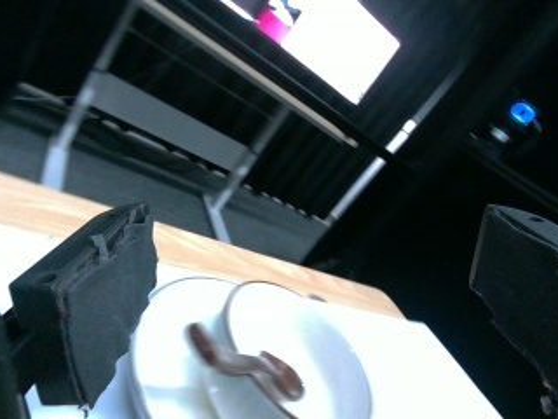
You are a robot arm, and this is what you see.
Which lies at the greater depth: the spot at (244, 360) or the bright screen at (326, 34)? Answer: The bright screen, by depth.
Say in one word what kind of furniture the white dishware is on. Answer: Table
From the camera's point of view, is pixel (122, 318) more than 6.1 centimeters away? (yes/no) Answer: yes
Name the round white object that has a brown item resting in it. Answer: A white bowl or cup
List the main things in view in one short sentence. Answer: There are black gripper fingers, white round dishware with a brown item, a white tabletop with a wooden edge, a metal frame, a bright screen and a blue light.
